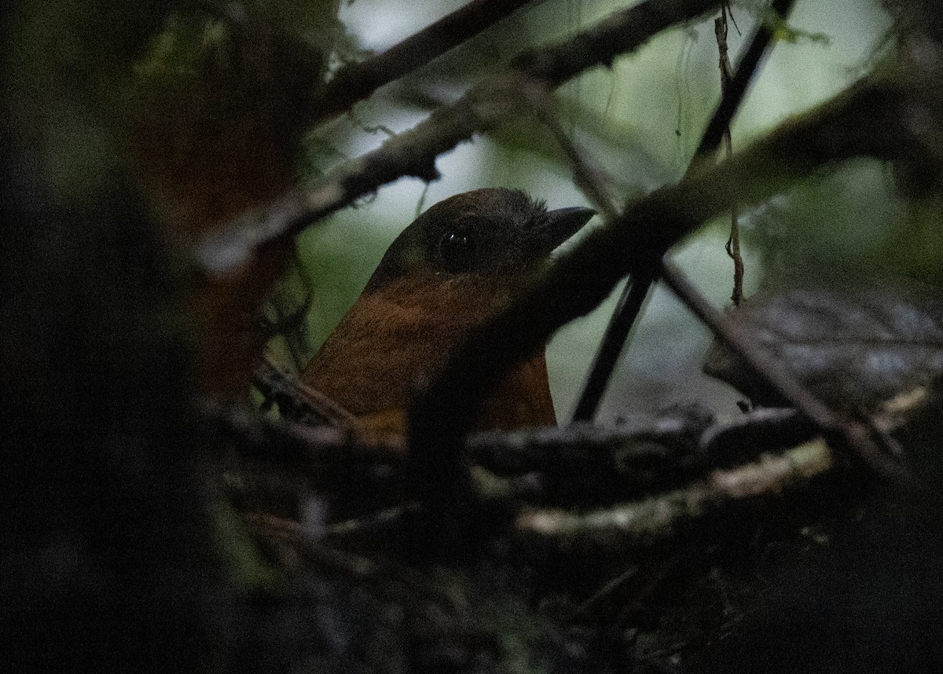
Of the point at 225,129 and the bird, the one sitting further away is the bird.
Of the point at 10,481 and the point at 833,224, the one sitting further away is the point at 833,224.
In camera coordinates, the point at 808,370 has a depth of 8.4 inches.
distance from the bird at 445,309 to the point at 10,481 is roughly 5.7 inches
